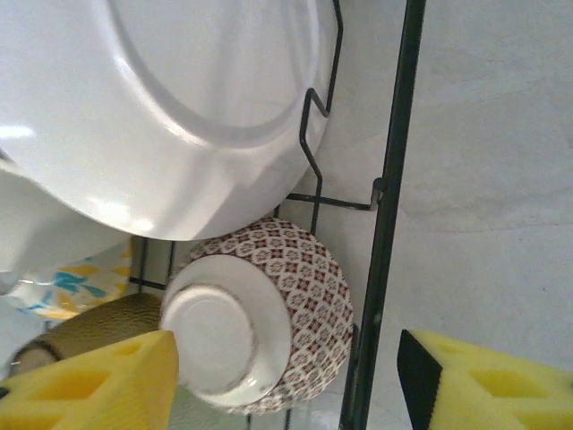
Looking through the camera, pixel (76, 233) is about 165 millimetres away.
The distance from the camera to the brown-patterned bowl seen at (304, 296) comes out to 169 millimetres.
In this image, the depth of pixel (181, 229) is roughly 161 millimetres.
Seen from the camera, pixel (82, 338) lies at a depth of 186 millimetres.
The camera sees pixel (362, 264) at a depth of 222 millimetres.
